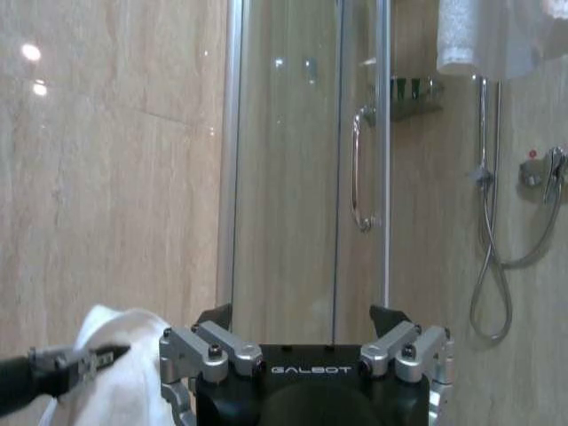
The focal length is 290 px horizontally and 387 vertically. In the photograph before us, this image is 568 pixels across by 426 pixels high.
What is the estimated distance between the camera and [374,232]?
18.53 inches

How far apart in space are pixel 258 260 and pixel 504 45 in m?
0.554

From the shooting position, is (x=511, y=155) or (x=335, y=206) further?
(x=511, y=155)

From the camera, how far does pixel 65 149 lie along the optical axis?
0.580 meters

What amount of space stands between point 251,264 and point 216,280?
0.116m

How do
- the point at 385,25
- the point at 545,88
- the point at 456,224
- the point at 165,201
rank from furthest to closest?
the point at 456,224 → the point at 545,88 → the point at 165,201 → the point at 385,25

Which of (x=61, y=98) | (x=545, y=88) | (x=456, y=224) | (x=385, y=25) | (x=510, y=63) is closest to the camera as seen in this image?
(x=510, y=63)

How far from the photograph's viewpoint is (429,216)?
3.640 ft

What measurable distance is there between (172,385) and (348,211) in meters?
0.392

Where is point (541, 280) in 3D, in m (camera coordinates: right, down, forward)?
(0.728, 0.144, 0.832)

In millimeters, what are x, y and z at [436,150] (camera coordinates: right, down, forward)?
(562, -183, 1102)

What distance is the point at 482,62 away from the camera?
35.7cm

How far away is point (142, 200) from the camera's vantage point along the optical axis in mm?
671

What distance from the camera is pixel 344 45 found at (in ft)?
1.737

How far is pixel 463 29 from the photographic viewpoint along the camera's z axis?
349 millimetres

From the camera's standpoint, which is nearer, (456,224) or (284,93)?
(284,93)

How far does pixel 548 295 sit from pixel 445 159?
1.440ft

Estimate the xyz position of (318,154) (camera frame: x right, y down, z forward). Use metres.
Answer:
(0.059, -0.088, 0.571)

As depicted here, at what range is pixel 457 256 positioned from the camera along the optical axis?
3.331 ft

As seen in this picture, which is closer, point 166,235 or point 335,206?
point 335,206

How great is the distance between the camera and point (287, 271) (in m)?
0.630

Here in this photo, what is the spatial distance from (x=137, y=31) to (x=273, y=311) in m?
0.574

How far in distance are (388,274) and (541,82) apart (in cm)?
79.0
